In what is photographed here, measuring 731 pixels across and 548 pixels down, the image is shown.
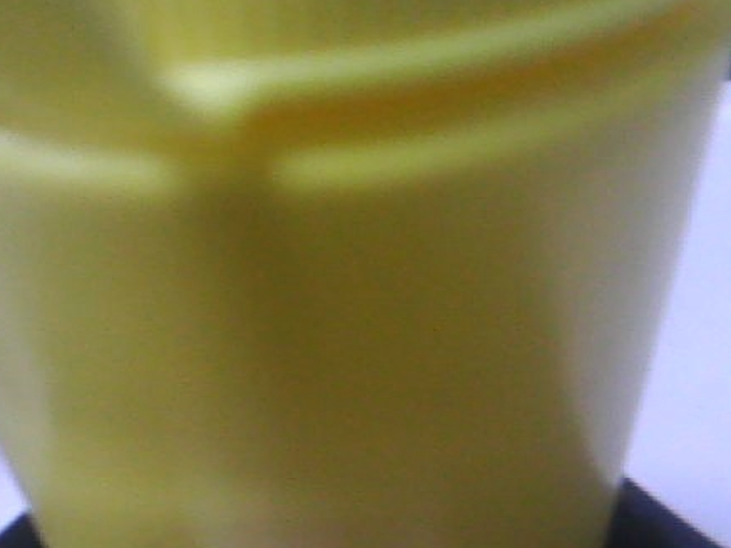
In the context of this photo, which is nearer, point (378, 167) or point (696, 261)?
point (378, 167)

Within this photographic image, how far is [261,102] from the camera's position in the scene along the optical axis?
0.314ft

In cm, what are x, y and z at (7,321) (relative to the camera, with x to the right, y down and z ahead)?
(-3.1, 0.4, 6.9)

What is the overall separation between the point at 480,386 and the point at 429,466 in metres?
0.013

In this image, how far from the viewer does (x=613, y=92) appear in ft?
0.717

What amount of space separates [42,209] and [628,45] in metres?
0.173

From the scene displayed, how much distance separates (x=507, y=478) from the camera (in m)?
0.083

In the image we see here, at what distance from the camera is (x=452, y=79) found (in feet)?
0.462

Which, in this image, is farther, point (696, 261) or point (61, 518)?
point (696, 261)

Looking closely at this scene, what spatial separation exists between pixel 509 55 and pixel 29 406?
122mm

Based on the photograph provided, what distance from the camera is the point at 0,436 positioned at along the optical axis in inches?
7.77

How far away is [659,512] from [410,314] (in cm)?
3.5

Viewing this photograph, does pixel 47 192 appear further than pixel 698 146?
No

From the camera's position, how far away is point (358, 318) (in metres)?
0.059

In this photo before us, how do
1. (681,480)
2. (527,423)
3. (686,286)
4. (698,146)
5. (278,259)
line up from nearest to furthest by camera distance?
1. (278,259)
2. (527,423)
3. (681,480)
4. (686,286)
5. (698,146)

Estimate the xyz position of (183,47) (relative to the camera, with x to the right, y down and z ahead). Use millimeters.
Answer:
(-21, -26, 96)

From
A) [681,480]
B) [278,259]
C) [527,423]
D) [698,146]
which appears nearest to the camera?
[278,259]

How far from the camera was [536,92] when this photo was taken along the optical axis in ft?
0.557

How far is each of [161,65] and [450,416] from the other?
2.17 inches

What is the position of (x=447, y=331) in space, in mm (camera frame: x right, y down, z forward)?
(7, 5, 71)

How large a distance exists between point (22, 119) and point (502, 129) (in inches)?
4.32

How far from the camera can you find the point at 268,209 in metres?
0.067

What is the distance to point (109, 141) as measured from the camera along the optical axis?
81 millimetres
